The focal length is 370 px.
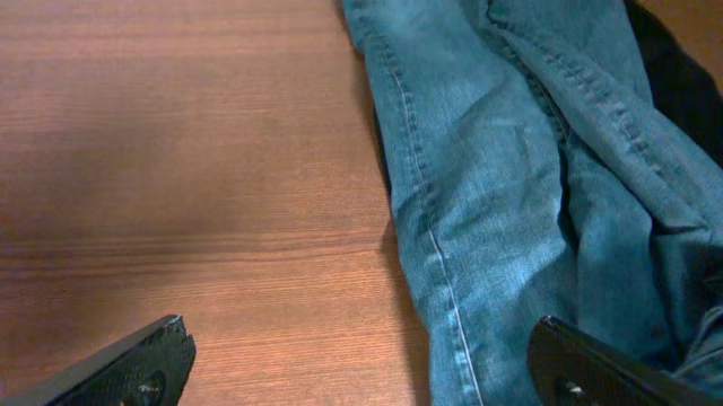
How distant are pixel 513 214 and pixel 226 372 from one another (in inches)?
10.83

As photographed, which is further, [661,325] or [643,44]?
[643,44]

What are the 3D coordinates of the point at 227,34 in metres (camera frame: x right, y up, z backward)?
(-0.169, 0.217, -0.471)

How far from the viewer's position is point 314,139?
1.331 ft

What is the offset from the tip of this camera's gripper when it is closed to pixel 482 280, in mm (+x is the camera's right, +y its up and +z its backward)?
(103, -30, -207)

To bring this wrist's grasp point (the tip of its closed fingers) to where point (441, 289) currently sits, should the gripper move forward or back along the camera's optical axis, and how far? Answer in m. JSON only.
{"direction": "forward", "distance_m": 0.209}

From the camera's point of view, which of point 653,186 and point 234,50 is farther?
point 234,50

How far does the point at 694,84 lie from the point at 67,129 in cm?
68.6

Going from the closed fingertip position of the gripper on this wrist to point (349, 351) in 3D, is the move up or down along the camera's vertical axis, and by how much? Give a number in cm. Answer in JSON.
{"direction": "down", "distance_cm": 9.1}

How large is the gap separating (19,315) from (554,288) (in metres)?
0.439

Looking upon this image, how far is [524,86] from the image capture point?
1.357ft

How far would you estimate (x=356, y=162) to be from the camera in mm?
395

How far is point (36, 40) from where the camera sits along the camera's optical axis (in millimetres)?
438

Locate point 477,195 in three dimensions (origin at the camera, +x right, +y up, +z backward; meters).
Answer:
(0.110, 0.006, -0.337)

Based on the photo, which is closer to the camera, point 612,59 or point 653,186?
point 653,186

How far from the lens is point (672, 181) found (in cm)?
31.4

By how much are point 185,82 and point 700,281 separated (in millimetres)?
532

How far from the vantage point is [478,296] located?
0.979 ft

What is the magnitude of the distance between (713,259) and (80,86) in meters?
0.635

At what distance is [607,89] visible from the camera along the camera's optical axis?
0.358 metres

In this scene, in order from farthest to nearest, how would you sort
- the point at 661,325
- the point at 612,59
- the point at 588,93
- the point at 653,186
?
the point at 612,59 → the point at 588,93 → the point at 653,186 → the point at 661,325

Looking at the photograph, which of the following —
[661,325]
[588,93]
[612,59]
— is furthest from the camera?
[612,59]

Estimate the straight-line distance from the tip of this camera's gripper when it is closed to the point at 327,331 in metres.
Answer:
0.233

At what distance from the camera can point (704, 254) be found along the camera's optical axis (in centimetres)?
29.0

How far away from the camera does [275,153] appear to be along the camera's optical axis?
392 mm

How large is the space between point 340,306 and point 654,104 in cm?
40.4

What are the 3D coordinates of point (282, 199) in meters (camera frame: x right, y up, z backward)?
(-0.075, 0.003, -0.368)
